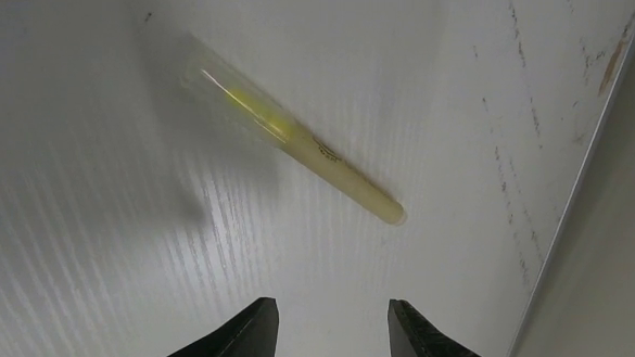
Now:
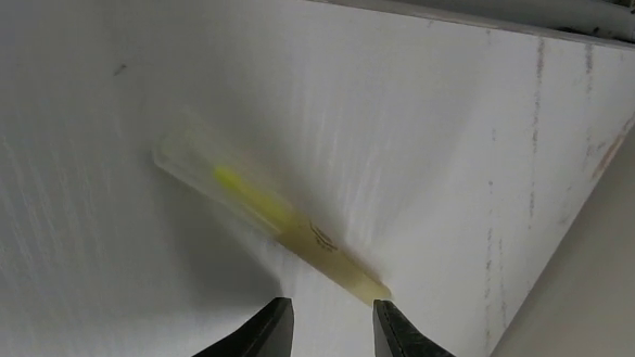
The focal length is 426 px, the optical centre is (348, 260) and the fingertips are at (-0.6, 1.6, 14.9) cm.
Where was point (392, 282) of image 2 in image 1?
[406, 201]
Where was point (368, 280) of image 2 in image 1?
[379, 195]
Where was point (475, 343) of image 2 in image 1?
[513, 276]
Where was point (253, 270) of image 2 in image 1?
[257, 173]
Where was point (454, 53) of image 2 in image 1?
out of view
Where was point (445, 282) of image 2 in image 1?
[461, 204]
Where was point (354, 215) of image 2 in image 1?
[354, 131]
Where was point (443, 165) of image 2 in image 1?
[430, 82]
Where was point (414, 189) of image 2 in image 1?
[406, 106]
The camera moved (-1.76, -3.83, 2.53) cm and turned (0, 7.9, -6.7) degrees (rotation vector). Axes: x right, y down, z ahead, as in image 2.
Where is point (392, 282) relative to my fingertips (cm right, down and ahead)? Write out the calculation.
Match in image 1: (406, 201)
Lens distortion: small
Without the rotation = (406, 201) rotated by (0, -7.9, 6.7) degrees = (353, 205)
Shift in y = 205 - 282 = -77 px
Pixels from centre = 205 - 260 = -55 px
Depth = (focal length * move down - pixels from centre * move ahead) / shift = (426 * (-3.83) - (-55) * 2.53) / (-77) = (-1631.58 - (-139.15)) / (-77) = -1492.43 / (-77) = 19.4 cm
Right of the camera = (x - centre x) * depth / focal length = (392 - 348) * 19.4 / 426 = 2.0 cm
Down from the camera = (y - centre y) * depth / focal length = (282 - 260) * 19.4 / 426 = 1.0 cm
Offset = (right, down, depth) - fingertips = (2.0, 1.0, 19.4) - (-0.6, 1.6, 14.9) = (2.6, -0.6, 4.5) cm
Would the fingertips close on that exact spot? no
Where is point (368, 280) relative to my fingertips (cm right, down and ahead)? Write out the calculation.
Match in image 1: (379, 195)
Lens distortion: small
Without the rotation = (379, 195) rotated by (0, -7.9, 6.7) degrees = (328, 196)
Shift in y = 196 - 280 = -84 px
Pixels from centre = 196 - 260 = -64 px
Depth = (focal length * move down - pixels from centre * move ahead) / shift = (426 * (-3.83) - (-64) * 2.53) / (-84) = (-1631.58 - (-161.92)) / (-84) = -1469.66 / (-84) = 17.5 cm
Right of the camera = (x - centre x) * depth / focal length = (368 - 348) * 17.5 / 426 = 0.8 cm
Down from the camera = (y - centre y) * depth / focal length = (280 - 260) * 17.5 / 426 = 0.8 cm
Offset = (right, down, depth) - fingertips = (0.8, 0.8, 17.5) - (-0.6, 1.6, 14.9) = (1.4, -0.8, 2.6) cm
Would the fingertips close on that exact spot? no
